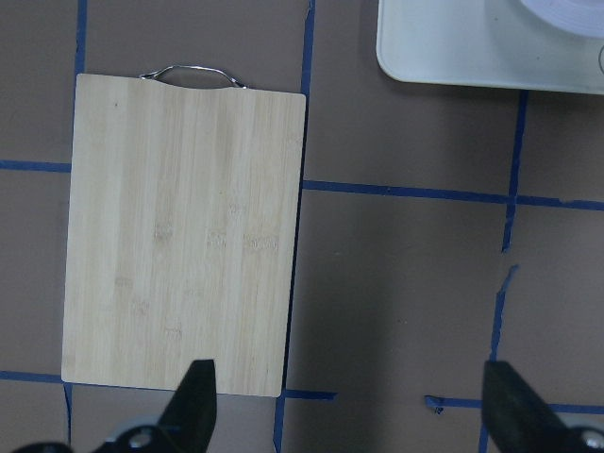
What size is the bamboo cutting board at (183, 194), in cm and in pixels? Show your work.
Physical size ≈ 32.8 cm
Edge pixels: (169, 388), (191, 89)
Size in pixels = √((191 - 169)² + (388 - 89)²) = 300 px
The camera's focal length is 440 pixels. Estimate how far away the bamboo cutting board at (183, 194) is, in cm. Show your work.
Depth = focal length · physical size / size in pixels = 440 · 32.8 / 300 = 48.1 cm
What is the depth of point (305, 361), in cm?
49.6
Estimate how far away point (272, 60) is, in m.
0.47
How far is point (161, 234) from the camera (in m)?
0.47
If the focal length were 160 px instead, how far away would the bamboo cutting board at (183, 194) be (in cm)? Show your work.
Depth = focal length · physical size / size in pixels = 160 · 32.8 / 300 = 17.5 cm
